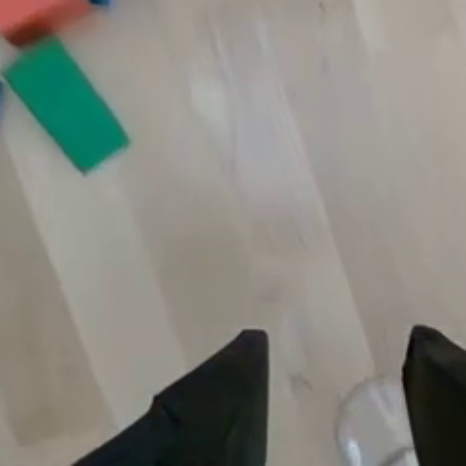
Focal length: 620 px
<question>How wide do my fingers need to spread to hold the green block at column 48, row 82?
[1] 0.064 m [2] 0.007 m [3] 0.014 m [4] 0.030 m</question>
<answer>4</answer>
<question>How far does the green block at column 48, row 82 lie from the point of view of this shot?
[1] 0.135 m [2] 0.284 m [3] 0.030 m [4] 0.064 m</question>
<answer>2</answer>
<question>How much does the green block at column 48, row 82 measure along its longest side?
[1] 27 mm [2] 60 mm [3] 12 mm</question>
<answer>2</answer>
